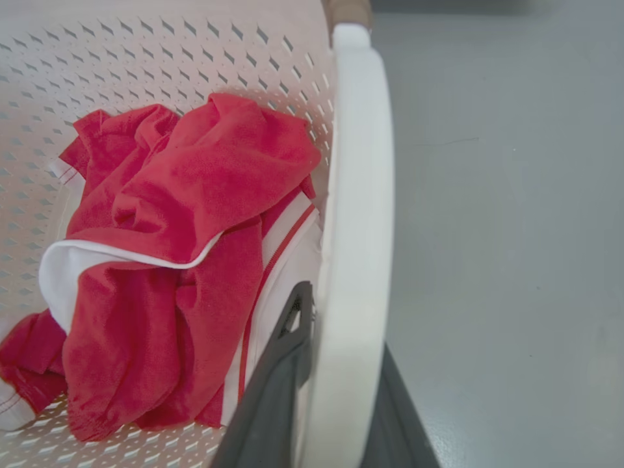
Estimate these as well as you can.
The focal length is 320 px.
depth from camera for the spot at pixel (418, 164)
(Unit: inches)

About 8.9 inches.

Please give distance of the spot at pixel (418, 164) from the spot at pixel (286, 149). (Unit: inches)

About 4.2 inches.

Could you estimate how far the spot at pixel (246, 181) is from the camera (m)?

About 0.150 metres.

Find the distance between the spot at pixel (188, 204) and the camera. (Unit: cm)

About 14.6 centimetres.

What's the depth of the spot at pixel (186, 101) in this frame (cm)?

About 20.5 centimetres.

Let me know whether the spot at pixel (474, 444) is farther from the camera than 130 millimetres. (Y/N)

Y.

